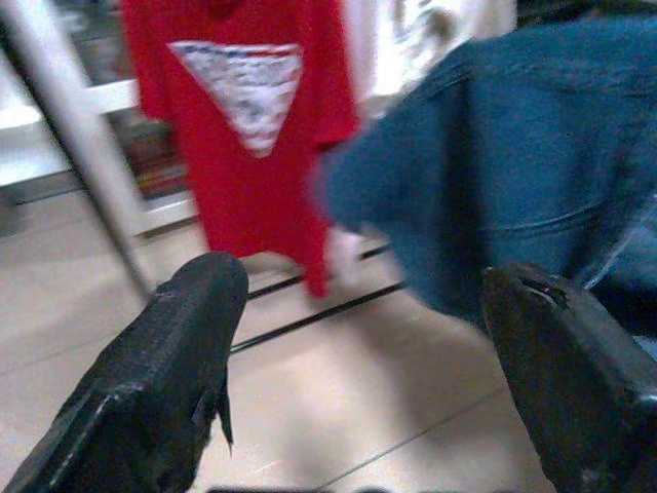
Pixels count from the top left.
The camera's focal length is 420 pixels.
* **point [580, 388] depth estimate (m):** 0.066
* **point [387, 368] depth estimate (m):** 0.905
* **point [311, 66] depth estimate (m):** 0.601
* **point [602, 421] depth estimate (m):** 0.061
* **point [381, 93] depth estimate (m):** 0.648
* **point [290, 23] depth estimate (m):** 0.572
